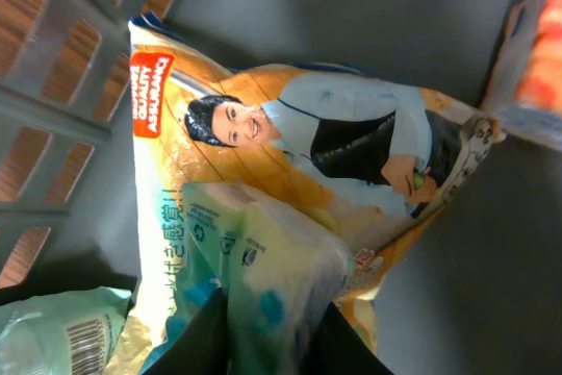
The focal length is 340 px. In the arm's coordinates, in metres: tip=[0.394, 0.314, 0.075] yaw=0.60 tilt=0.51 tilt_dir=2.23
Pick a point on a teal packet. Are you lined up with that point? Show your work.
Teal packet: at (48, 333)
Going straight down, the gripper lands at: (259, 308)
Error right in the picture ≈ -0.074 m
Error up in the picture ≈ -0.016 m
Picture right, in the arm's axes = (cos(yaw), sin(yaw)) = (cos(0.60), sin(0.60)) = (0.825, 0.565)
Picture up, in the arm's axes = (-sin(yaw), cos(yaw)) = (-0.565, 0.825)
Move = error right × picture right + error up × picture up = -0.074 × (0.825, 0.565) + (-0.016) × (-0.565, 0.825) = (-0.052, -0.055) m
Target = tip + move = (0.394, 0.314) + (-0.052, -0.055) = (0.342, 0.259) m
Length of the move = √((-0.052)² + (-0.055)²) = 0.076 m
Lined up (within 0.02 m)? 0.076 ≥ 0.02, so no
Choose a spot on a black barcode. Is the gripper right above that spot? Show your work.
Black barcode: at (85, 332)
Going straight down, the gripper lands at: (259, 308)
Error right in the picture ≈ -0.067 m
Error up in the picture ≈ -0.020 m
Picture right, in the arm's axes = (cos(yaw), sin(yaw)) = (cos(0.60), sin(0.60)) = (0.825, 0.565)
Picture up, in the arm's axes = (-sin(yaw), cos(yaw)) = (-0.565, 0.825)
Move = error right × picture right + error up × picture up = -0.067 × (0.825, 0.565) + (-0.020) × (-0.565, 0.825) = (-0.044, -0.054) m
Target = tip + move = (0.394, 0.314) + (-0.044, -0.054) = (0.350, 0.260) m
Length of the move = √((-0.044)² + (-0.054)²) = 0.070 m
Lined up (within 0.02 m)? 0.070 ≥ 0.02, so no
